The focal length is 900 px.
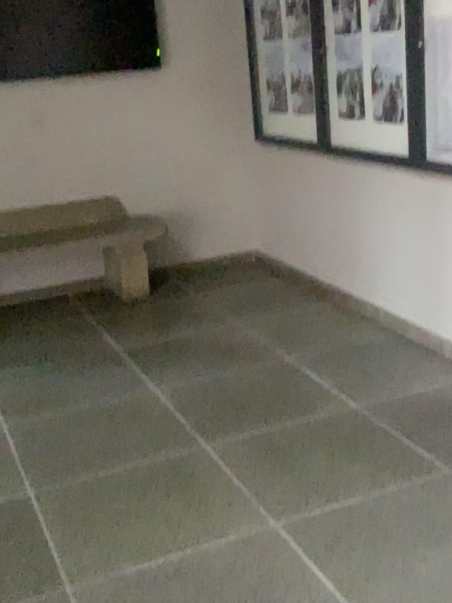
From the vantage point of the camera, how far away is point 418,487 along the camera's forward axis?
313cm

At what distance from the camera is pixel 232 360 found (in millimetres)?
4489

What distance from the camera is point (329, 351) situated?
4.46 metres

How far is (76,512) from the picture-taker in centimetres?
319

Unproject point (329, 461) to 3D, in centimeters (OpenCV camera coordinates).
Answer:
(39, 60, 338)

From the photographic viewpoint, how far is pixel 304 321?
16.2 feet

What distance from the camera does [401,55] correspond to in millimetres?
4202

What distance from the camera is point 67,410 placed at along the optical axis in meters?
4.08

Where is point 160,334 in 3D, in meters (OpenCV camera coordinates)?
(-0.36, 0.18, 4.96)

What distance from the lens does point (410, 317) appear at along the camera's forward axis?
15.0 feet

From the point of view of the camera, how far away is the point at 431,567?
8.75 feet

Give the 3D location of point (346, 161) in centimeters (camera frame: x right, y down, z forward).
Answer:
(66, -76, 484)
